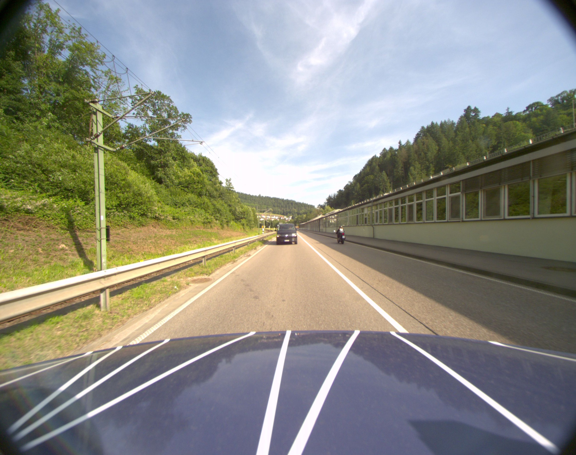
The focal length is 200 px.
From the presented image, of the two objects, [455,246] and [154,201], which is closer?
[455,246]

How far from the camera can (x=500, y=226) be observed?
863 centimetres

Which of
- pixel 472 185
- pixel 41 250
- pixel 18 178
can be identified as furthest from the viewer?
pixel 18 178

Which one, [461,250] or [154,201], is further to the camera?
[154,201]

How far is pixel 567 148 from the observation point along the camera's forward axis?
6387 millimetres

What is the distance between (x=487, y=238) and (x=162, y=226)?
89.0 feet

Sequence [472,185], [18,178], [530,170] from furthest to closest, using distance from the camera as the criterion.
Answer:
[18,178], [472,185], [530,170]

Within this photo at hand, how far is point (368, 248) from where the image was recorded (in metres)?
14.2

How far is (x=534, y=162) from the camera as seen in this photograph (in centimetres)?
727

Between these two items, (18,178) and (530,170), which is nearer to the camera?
(530,170)

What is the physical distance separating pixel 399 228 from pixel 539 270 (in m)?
10.8

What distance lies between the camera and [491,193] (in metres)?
8.95

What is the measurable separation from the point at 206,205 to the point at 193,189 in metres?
12.4

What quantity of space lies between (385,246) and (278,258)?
7845 millimetres

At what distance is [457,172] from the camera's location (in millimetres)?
10519

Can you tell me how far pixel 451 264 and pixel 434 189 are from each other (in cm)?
681

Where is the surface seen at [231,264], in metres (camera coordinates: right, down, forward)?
(-2.61, 1.55, 9.12)

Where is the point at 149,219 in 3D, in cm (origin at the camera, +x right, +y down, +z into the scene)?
(-1438, -103, 2085)

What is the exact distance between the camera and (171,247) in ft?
61.9

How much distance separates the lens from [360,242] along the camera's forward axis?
17109 mm

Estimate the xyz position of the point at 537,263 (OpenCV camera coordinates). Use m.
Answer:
(8.68, 1.17, 7.06)

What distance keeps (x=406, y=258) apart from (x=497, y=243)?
3680 millimetres

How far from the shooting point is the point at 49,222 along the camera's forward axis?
1224 cm
